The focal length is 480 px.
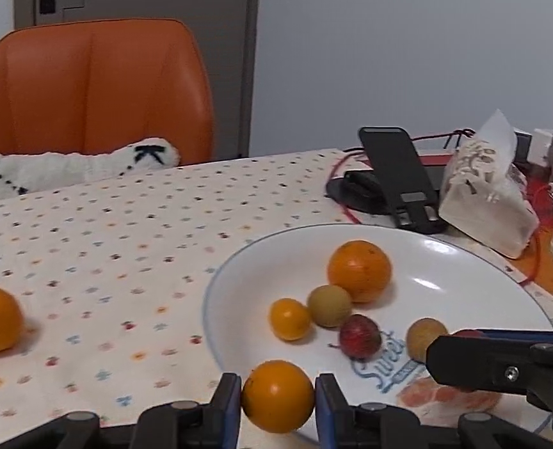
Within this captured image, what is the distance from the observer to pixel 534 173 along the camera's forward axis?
0.596m

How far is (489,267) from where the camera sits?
30.3cm

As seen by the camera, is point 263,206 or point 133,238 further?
point 263,206

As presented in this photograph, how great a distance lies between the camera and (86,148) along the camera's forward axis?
0.776m

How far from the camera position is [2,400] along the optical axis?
0.216 metres

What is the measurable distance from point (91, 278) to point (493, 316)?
0.279 m

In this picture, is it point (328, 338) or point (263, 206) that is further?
point (263, 206)

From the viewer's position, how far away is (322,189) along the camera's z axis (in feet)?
1.634

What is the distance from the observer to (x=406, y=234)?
1.096 ft

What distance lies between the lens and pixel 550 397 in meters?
0.105

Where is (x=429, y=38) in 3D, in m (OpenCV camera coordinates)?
(0.360, -0.450, 1.037)

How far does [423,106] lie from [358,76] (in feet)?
0.858

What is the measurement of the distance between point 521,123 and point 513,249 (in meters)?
0.595

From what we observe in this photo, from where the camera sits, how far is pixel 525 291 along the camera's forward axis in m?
0.278

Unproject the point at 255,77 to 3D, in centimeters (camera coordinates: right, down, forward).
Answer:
(-8.4, -58.2, 181.6)

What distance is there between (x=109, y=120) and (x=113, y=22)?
19.1 cm

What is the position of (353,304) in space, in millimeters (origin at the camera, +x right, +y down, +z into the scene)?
(51, 52, 308)

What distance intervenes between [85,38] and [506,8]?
32.05 inches

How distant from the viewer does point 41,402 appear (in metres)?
0.219

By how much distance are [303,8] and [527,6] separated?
0.831 m

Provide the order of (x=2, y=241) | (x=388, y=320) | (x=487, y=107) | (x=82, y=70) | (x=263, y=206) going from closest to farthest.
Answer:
(x=388, y=320)
(x=2, y=241)
(x=263, y=206)
(x=82, y=70)
(x=487, y=107)

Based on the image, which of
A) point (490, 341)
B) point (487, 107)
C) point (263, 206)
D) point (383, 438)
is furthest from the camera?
point (487, 107)

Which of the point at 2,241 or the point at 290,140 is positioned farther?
the point at 290,140
